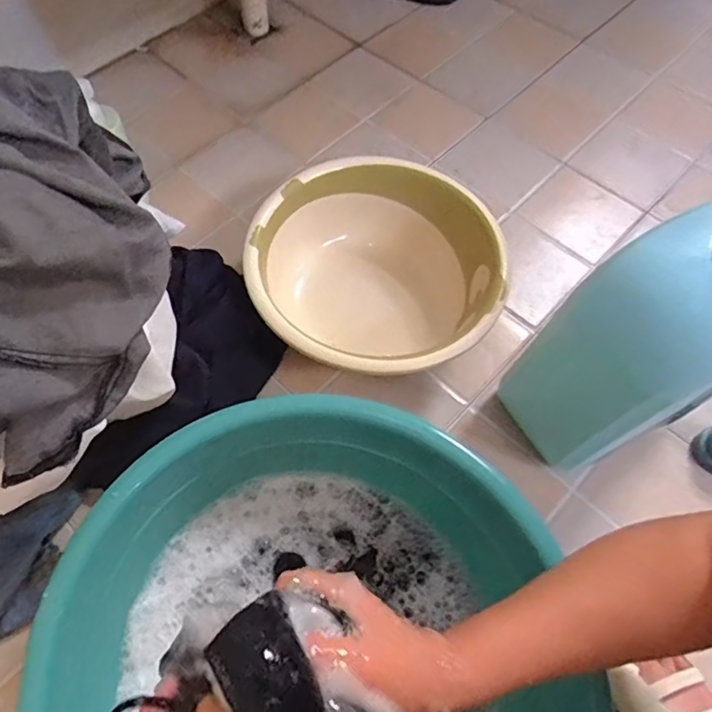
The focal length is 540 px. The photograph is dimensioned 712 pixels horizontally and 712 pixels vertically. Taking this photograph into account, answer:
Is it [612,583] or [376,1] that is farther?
[376,1]

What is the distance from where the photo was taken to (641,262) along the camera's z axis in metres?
0.474

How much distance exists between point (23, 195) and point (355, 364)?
0.360m

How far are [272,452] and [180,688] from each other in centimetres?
26.6

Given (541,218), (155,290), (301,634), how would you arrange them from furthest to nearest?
(541,218)
(155,290)
(301,634)

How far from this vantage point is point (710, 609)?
0.342 meters

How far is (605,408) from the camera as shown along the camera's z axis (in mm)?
531

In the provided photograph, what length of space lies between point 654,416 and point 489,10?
0.934 meters

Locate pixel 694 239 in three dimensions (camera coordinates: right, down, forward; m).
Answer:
(0.275, -0.097, 0.476)

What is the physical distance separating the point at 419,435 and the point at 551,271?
1.468 feet

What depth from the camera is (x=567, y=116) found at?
1066mm

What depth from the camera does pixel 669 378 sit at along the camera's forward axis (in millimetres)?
478

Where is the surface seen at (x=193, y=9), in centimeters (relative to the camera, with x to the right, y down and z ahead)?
(-31.7, -66.8, 98.5)

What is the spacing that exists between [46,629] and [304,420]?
26.9cm

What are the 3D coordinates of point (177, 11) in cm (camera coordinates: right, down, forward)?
(-34.3, -65.7, 97.1)

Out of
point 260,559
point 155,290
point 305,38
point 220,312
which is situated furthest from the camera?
point 305,38

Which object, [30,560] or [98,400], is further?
[30,560]

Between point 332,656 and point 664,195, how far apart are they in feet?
2.867

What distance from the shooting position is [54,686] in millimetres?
394

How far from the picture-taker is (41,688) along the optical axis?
38.6cm

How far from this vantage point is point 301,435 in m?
0.523

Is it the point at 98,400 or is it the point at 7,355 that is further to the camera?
the point at 98,400

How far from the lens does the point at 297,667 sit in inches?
11.43
